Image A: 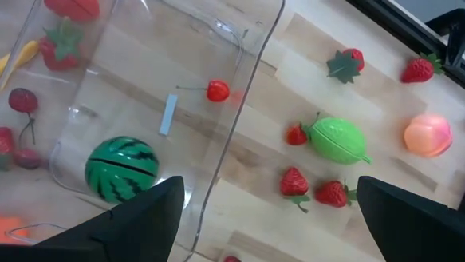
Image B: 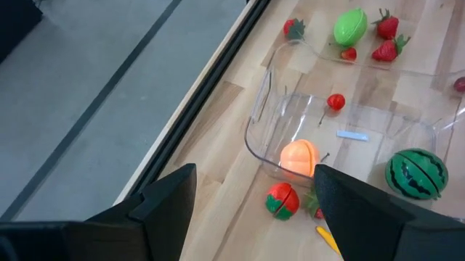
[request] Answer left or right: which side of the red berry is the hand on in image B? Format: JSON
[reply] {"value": "left"}
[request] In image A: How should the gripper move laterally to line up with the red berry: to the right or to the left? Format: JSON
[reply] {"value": "left"}
